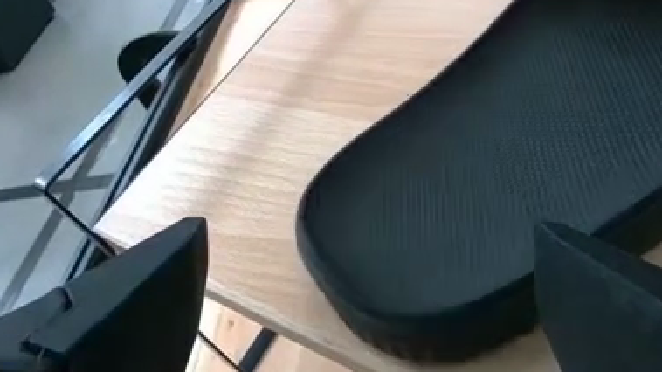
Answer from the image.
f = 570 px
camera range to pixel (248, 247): 20.8 cm.
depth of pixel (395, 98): 23.4 cm.
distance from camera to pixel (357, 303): 15.5 cm.
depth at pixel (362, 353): 15.7 cm.
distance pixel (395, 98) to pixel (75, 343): 18.9 cm.
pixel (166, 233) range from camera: 9.6 cm.
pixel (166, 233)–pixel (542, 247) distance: 6.7 cm.
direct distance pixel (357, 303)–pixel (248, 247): 6.5 cm.
